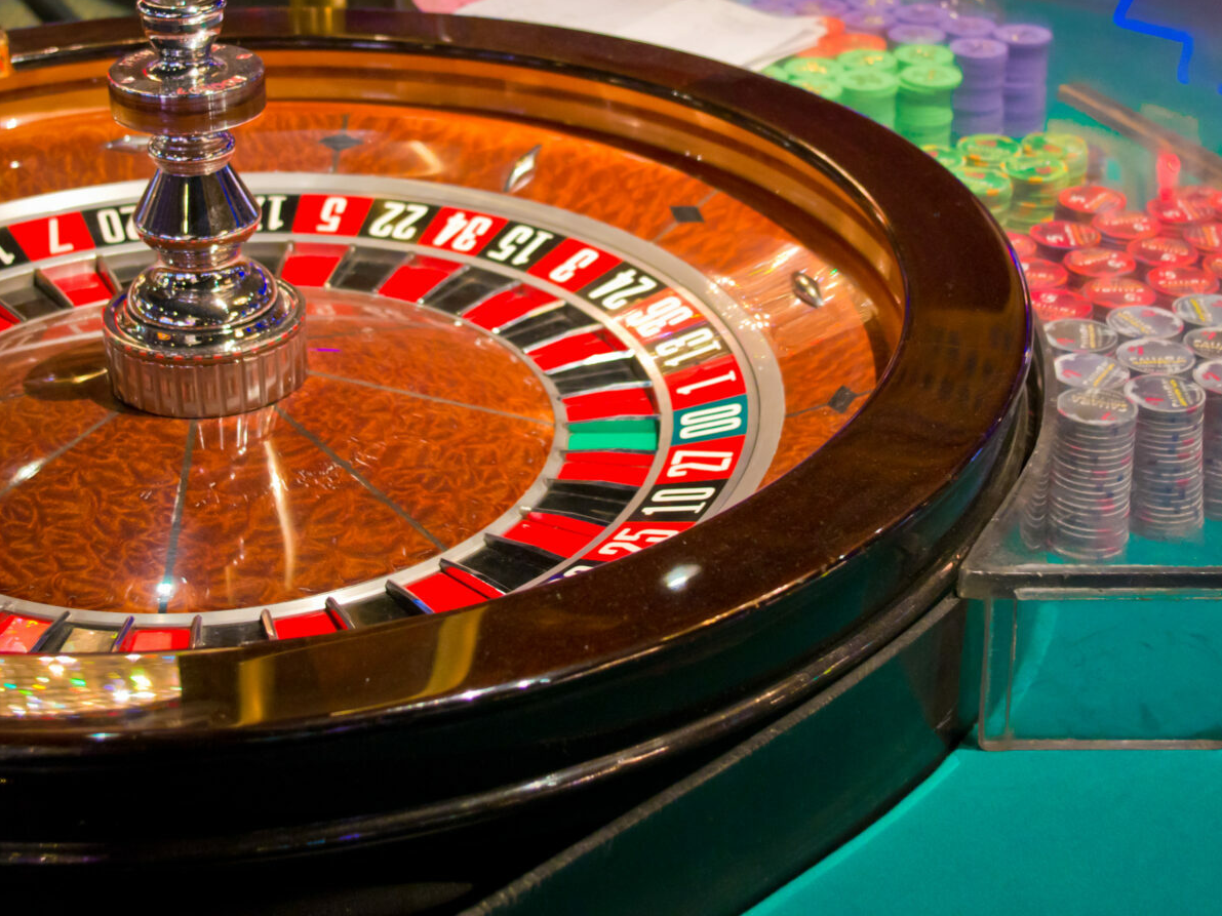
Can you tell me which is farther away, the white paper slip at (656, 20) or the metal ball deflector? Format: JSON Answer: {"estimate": "white paper slip"}
